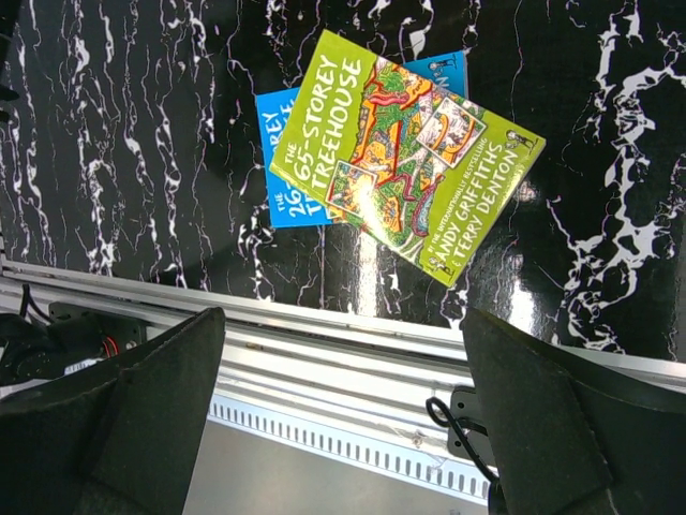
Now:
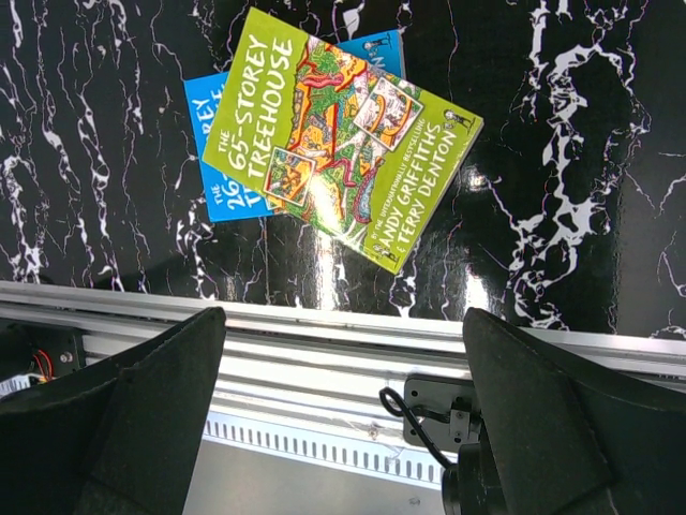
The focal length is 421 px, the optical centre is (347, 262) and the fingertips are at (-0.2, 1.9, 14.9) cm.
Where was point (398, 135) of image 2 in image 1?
[459, 153]
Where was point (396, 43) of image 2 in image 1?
[461, 64]
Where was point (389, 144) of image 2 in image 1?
[450, 161]
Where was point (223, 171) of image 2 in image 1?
[287, 180]
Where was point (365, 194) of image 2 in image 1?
[424, 208]
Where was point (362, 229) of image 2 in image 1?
[419, 242]
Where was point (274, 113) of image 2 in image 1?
[340, 128]
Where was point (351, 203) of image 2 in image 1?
[409, 216]
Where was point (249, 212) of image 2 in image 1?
[309, 220]
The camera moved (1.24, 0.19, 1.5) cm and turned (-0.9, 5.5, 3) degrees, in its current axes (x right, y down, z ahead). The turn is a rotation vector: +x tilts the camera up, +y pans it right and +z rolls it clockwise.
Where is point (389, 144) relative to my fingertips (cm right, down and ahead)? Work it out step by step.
In image 1: (450, 161)
Lens distortion: small
With the camera's turn undone = (450, 161) rotated by (0.9, -5.5, -3) degrees = (403, 152)
Shift in x = 403 - 389 = 14 px
Pixels from centre = 403 - 347 = 56 px
Depth = (focal length * move right - pixels from centre * move ahead) / shift = (421 * 1.24 - 56 * 1.5) / 14 = (522.04 - 84) / 14 = 438.04 / 14 = 31.3 cm
Right of the camera = (x - centre x) * depth / focal length = (389 - 347) * 31.3 / 421 = 3.1 cm
Down from the camera = (y - centre y) * depth / focal length = (144 - 262) * 31.3 / 421 = -8.8 cm
From the fingertips = (right, down, depth) - fingertips = (3.1, -8.8, 31.3) - (-0.2, 1.9, 14.9) = (3.3, -10.7, 16.4) cm
If I closed now, would that point be between the fingertips? no
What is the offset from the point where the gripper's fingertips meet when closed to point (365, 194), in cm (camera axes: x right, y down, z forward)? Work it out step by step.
In image 1: (424, 208)
Lens distortion: small
With the camera's turn undone = (424, 208) rotated by (0.9, -5.5, -3) degrees = (380, 199)
Shift in x = 380 - 365 = 15 px
Pixels from centre = 380 - 347 = 33 px
Depth = (focal length * move right - pixels from centre * move ahead) / shift = (421 * 1.24 - 33 * 1.5) / 15 = (522.04 - 49.5) / 15 = 472.54 / 15 = 31.5 cm
Right of the camera = (x - centre x) * depth / focal length = (365 - 347) * 31.5 / 421 = 1.3 cm
Down from the camera = (y - centre y) * depth / focal length = (194 - 262) * 31.5 / 421 = -5.1 cm
From the fingertips = (right, down, depth) - fingertips = (1.3, -5.1, 31.5) - (-0.2, 1.9, 14.9) = (1.5, -7.0, 16.6) cm
If I closed now, would that point be between the fingertips? no
